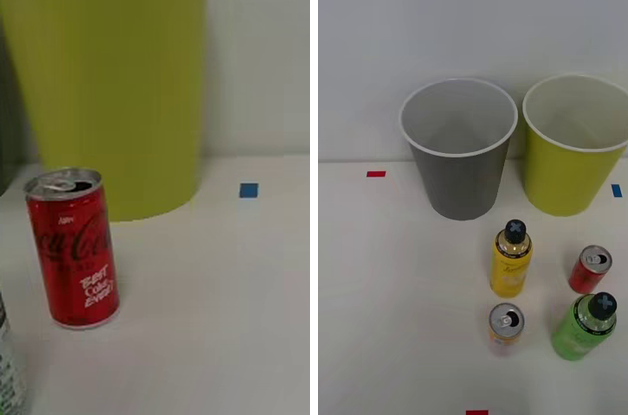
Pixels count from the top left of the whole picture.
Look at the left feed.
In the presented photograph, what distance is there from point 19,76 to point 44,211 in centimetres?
21.6

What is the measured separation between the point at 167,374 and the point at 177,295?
0.09 meters

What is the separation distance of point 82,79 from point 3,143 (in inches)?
9.28

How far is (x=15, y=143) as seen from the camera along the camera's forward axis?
0.70 m

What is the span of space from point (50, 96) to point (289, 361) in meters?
0.31

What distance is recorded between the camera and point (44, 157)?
1.887 ft

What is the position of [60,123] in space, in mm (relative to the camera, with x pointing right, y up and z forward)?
(-85, 74, 530)

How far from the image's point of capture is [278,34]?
24.46 inches

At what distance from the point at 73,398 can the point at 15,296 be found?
134mm

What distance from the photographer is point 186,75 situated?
1.740 ft

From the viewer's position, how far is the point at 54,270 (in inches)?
15.21

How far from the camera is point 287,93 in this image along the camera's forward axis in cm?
64.7

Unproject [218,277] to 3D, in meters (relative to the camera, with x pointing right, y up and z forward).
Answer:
(0.050, -0.056, 0.451)

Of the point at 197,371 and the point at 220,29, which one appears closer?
the point at 197,371

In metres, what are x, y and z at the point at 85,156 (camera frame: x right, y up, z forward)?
(-0.064, 0.046, 0.537)

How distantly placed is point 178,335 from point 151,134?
209mm

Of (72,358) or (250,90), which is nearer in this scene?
(72,358)

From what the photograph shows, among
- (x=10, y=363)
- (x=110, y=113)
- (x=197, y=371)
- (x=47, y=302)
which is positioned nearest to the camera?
(x=10, y=363)

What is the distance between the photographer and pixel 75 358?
0.38 meters

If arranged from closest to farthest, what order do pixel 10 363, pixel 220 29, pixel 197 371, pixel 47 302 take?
1. pixel 10 363
2. pixel 197 371
3. pixel 47 302
4. pixel 220 29

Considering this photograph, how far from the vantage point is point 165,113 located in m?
0.53

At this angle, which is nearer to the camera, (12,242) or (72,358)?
(72,358)

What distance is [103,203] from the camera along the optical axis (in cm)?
38.4
